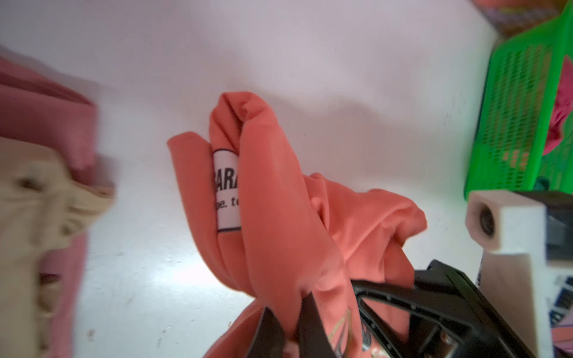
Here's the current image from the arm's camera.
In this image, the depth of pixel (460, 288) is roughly 14.4 centimetres.
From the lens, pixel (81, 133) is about 13.5 centimetres away.
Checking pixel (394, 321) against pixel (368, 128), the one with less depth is pixel (394, 321).
